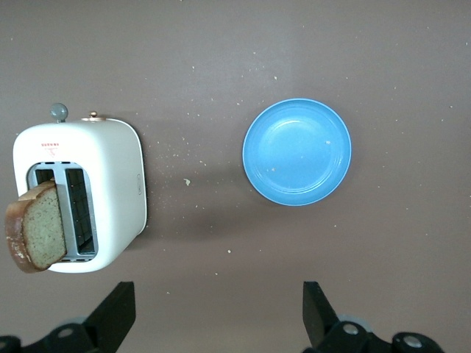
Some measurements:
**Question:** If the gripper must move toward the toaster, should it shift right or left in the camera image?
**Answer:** Left

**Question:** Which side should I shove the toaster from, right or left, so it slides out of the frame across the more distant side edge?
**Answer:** Left

